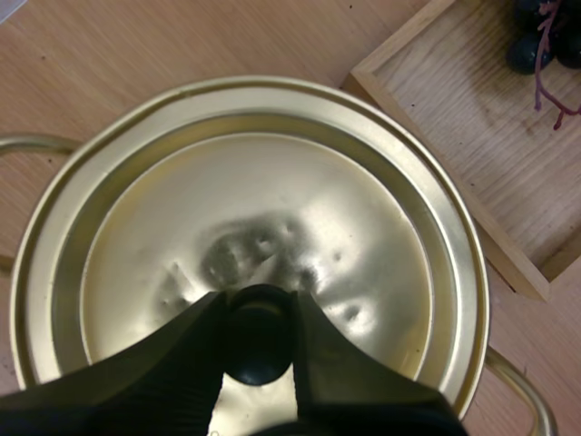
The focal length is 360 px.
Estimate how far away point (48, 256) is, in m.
0.126
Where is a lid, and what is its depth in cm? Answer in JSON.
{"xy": [232, 183], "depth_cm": 13.7}
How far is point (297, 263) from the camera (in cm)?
14.1
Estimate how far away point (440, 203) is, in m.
0.131
